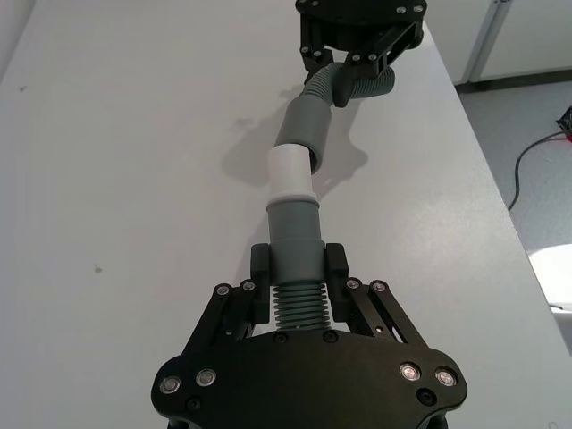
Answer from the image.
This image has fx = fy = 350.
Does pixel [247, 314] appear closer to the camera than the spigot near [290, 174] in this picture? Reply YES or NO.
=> YES
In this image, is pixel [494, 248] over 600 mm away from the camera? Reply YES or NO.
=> NO
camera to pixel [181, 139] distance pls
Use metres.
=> About 0.343 m.
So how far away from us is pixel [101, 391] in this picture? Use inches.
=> I'd say 9.4 in.
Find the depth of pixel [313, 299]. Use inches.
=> It's about 6.1 in away.
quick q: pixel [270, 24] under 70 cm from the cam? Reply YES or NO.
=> YES
